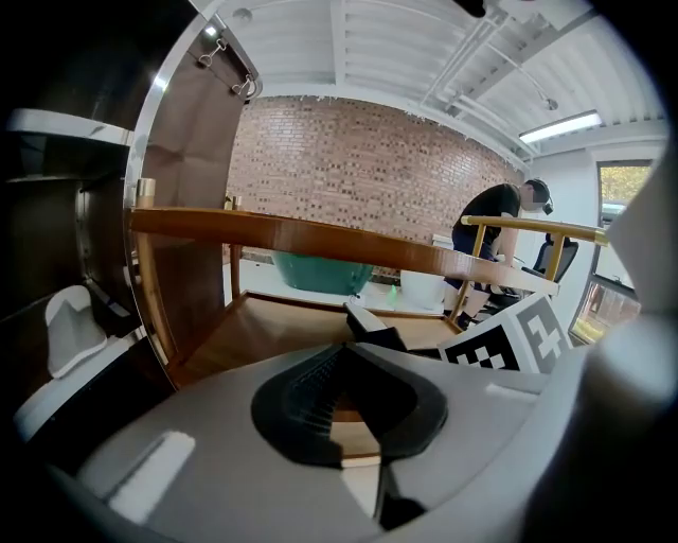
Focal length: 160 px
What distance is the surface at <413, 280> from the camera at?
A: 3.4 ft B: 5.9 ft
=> B
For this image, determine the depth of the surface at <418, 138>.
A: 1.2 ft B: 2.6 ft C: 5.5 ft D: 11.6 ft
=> C
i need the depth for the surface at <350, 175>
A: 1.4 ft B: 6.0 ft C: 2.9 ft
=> B
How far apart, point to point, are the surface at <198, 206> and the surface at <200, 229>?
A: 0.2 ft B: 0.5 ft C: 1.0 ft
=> C
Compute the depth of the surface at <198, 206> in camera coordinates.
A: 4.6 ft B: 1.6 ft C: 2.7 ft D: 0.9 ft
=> D
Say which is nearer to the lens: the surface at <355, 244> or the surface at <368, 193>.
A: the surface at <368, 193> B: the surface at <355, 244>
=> B
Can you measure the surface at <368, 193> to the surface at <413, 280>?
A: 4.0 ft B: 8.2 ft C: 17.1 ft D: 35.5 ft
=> A
